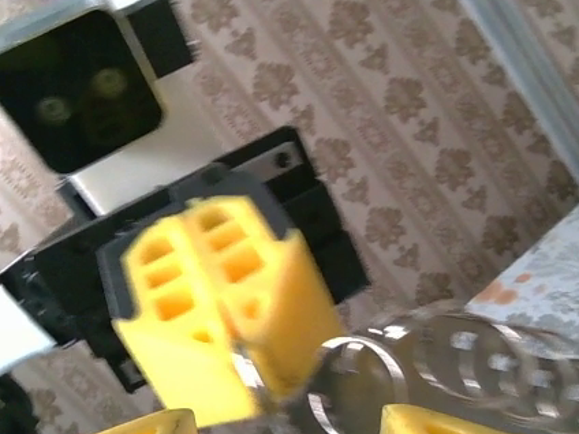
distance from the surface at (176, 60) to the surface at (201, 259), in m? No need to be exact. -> 0.07 metres
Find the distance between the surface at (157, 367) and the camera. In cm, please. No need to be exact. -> 12 centimetres
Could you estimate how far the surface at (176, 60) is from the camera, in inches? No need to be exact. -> 7 inches
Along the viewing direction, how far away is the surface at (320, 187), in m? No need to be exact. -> 0.19 metres
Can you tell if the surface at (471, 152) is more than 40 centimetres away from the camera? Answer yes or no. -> Yes
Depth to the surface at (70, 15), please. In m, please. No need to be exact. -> 0.14 metres
